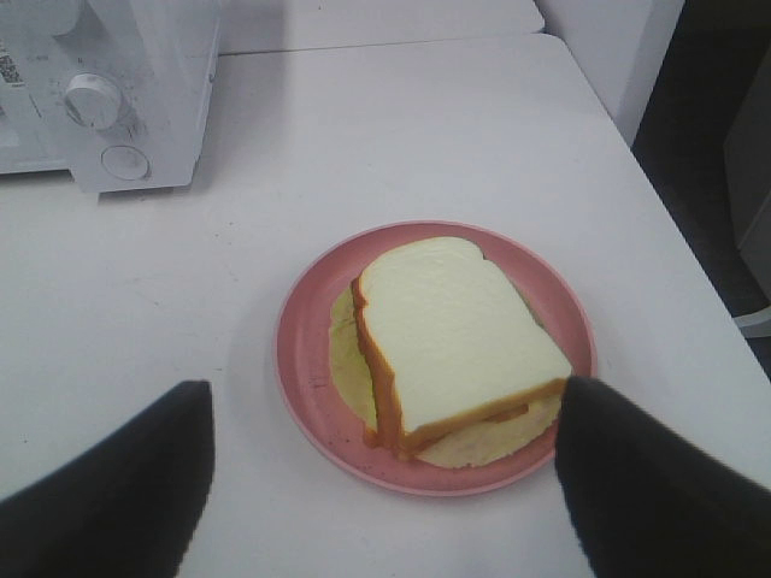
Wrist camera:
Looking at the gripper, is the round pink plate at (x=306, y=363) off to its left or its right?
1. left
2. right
1. left
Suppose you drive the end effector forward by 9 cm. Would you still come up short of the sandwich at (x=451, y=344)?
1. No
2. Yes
2. Yes
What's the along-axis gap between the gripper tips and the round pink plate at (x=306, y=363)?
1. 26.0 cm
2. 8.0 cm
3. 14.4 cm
1. 26.0 cm
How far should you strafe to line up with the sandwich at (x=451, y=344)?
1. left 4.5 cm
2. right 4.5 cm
2. right 4.5 cm
